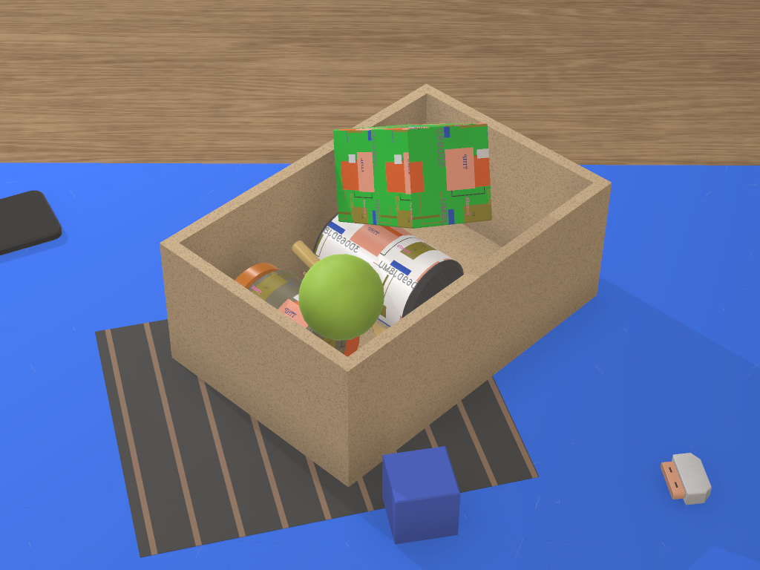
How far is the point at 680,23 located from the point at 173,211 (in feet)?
5.297

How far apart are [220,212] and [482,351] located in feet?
0.754

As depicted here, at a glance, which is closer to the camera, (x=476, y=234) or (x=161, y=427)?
(x=161, y=427)

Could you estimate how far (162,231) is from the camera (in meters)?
1.397

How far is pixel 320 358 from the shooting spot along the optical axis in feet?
3.648

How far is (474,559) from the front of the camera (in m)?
1.124

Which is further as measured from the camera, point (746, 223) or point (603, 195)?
point (746, 223)

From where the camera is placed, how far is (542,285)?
4.116 ft

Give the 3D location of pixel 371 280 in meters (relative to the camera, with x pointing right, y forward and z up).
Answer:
(-0.006, 1.154, 0.004)

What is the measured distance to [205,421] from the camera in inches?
48.16

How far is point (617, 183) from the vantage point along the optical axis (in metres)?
1.456

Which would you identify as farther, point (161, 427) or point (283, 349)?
point (161, 427)

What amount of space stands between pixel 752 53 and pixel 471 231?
149.6 centimetres

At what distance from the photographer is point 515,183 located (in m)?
1.327

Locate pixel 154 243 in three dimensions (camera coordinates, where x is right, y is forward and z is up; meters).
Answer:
(-0.197, 1.386, 0.037)

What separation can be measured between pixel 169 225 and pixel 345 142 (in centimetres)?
22.1

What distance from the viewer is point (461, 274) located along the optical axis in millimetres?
1275
